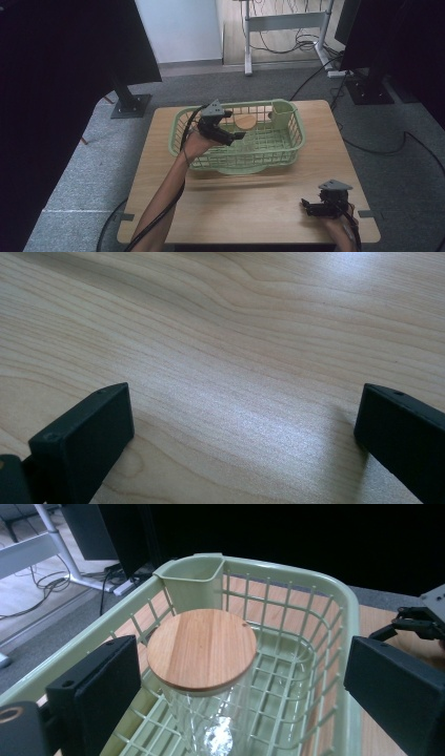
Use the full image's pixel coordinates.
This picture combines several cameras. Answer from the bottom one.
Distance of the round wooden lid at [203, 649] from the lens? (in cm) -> approx. 13.7 cm
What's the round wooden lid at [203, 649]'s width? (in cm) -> approx. 6.6 cm
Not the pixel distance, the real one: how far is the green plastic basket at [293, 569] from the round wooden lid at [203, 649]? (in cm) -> approx. 19.2 cm
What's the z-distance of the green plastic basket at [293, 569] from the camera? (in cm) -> approx. 27.8 cm
